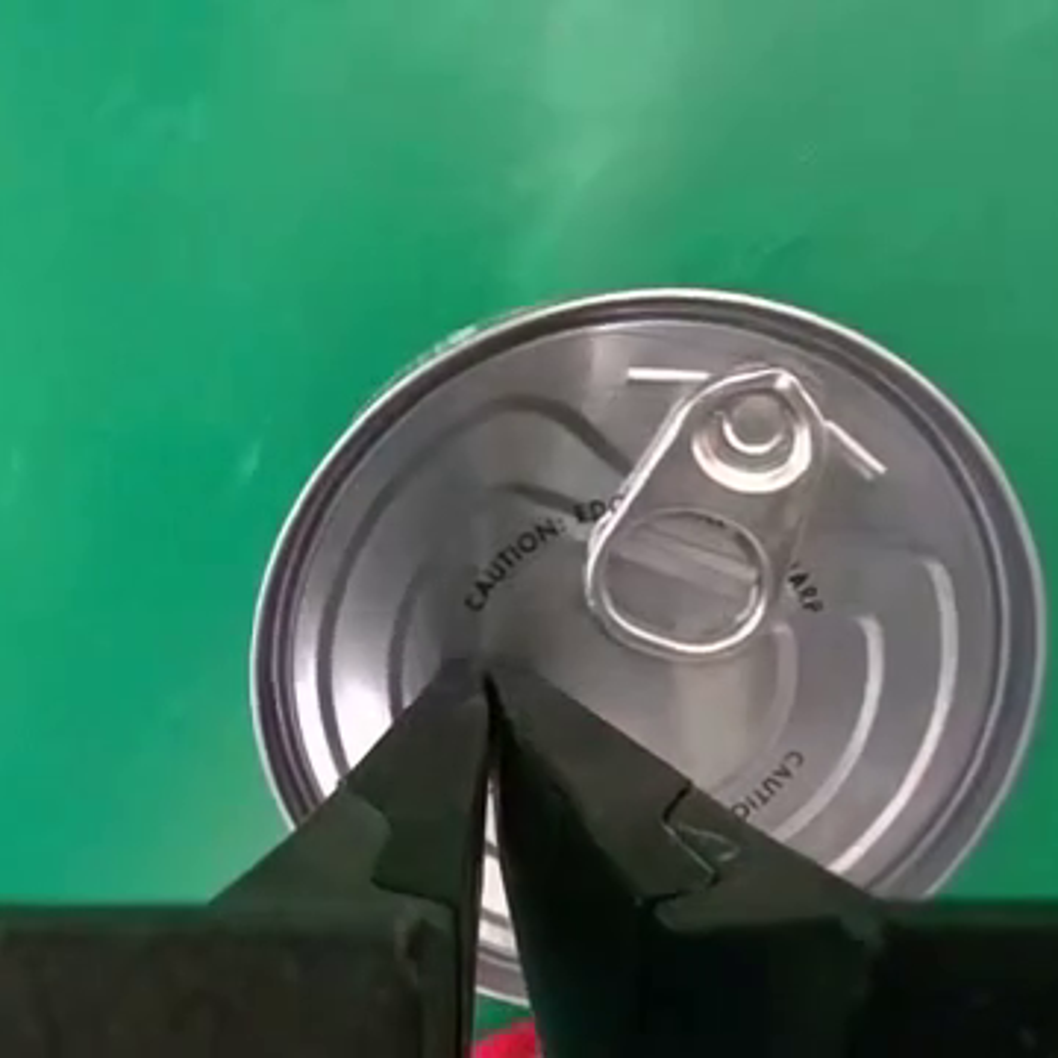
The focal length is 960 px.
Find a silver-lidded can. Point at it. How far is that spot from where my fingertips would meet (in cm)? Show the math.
Where the fingertips would meet: pixel (490, 704), depth ≈ 11.0 cm
Silver-lidded can: pixel (665, 501), depth ≈ 11.7 cm
Forward = object depth - fingertip depth = 11.7 - 11.0 = 0.7 cm
Right of the fingertips ≈ 2.2 cm
Down from the fingertips ≈ -2.4 cm
Straight-line distance = √(forward² + right² + down²) = √(0.7² + 2.2² + (-2.4)²) = 3.3 cm
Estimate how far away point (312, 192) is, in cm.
11.9
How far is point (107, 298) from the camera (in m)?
0.123
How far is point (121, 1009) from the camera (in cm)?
3.5
